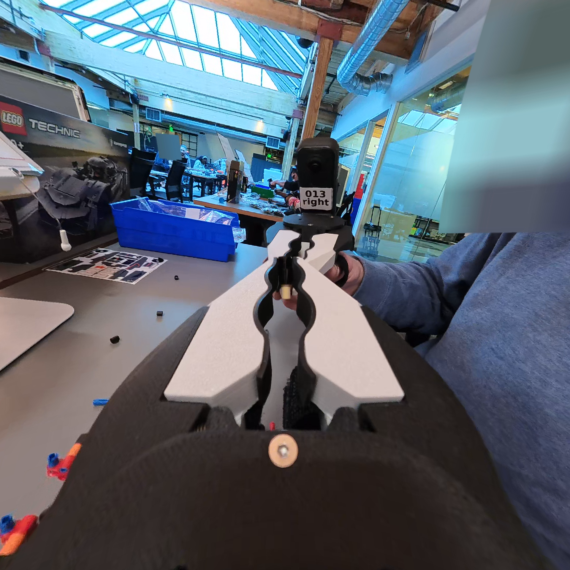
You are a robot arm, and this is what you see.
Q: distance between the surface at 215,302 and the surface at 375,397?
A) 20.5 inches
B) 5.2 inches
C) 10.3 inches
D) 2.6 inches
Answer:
D
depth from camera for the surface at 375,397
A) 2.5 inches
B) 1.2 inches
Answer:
A
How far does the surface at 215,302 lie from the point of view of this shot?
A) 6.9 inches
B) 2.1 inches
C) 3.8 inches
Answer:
C
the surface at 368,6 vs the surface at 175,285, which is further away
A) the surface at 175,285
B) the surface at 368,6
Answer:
B
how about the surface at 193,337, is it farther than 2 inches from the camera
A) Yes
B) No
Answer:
A
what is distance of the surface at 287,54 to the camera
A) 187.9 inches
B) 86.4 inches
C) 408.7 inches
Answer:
A
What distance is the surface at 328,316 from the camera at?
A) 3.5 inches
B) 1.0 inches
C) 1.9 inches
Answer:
A
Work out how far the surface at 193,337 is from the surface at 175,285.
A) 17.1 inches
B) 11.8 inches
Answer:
A
